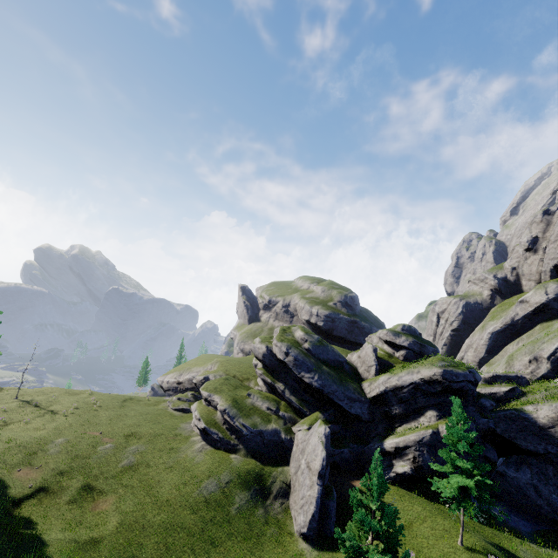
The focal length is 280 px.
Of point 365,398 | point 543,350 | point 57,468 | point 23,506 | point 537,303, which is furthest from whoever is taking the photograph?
point 537,303

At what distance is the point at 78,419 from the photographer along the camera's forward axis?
35312 mm

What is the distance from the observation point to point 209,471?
95.0 ft

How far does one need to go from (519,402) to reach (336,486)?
21.5m

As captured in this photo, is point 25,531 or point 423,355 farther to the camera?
point 423,355

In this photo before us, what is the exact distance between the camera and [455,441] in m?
23.5

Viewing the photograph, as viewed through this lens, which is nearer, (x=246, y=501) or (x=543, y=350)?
(x=246, y=501)

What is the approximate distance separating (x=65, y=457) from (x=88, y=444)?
2750 millimetres

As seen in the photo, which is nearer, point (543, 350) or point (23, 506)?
point (23, 506)

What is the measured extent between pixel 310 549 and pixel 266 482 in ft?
24.2

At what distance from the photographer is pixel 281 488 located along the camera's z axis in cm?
2902

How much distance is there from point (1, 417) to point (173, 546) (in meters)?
28.1

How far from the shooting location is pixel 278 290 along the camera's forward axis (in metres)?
79.1

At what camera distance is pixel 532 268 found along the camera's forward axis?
202 ft

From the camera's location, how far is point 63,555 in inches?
725

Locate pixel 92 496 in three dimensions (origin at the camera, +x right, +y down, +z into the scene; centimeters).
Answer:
(-1642, 1919, 2461)

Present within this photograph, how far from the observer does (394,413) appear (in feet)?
103

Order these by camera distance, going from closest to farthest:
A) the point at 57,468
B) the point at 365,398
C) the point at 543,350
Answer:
1. the point at 57,468
2. the point at 365,398
3. the point at 543,350

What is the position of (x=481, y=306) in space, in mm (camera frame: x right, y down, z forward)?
(46409, 6288, 63875)

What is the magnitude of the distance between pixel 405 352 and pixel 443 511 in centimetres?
1818

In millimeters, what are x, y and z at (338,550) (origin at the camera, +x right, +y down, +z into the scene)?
(4857, 22085, 22688)

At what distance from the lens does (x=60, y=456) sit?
27.7 metres

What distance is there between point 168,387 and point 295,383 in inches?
1159
